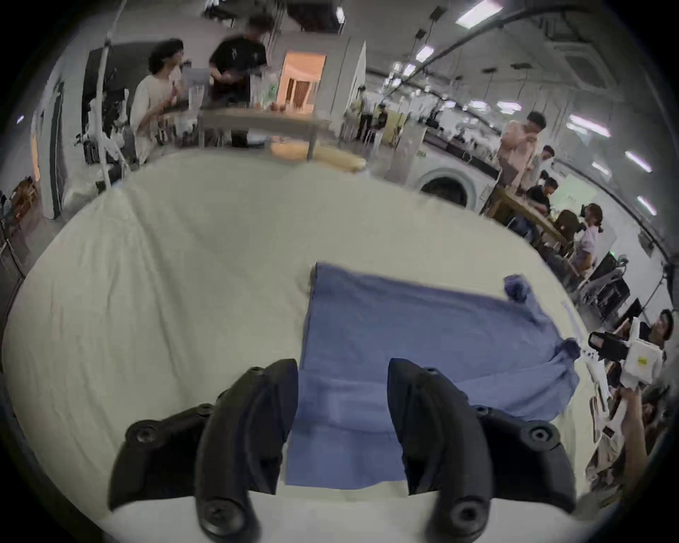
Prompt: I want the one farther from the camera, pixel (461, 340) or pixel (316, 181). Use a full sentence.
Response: Between pixel (461, 340) and pixel (316, 181), the greater distance from the camera belongs to pixel (316, 181).

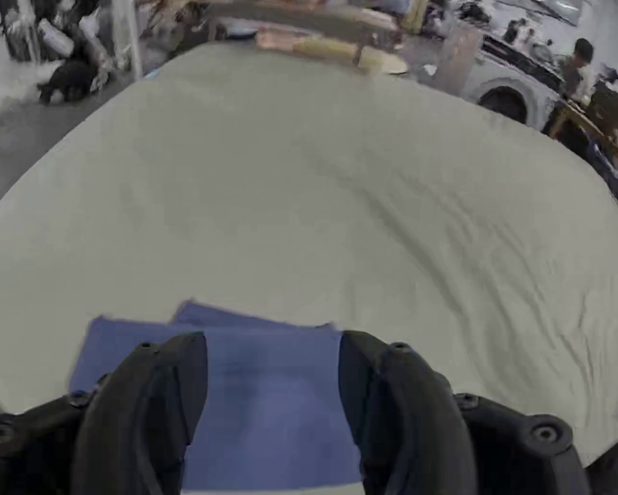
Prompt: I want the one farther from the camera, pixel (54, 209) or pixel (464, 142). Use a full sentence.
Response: Between pixel (54, 209) and pixel (464, 142), the greater distance from the camera belongs to pixel (464, 142).

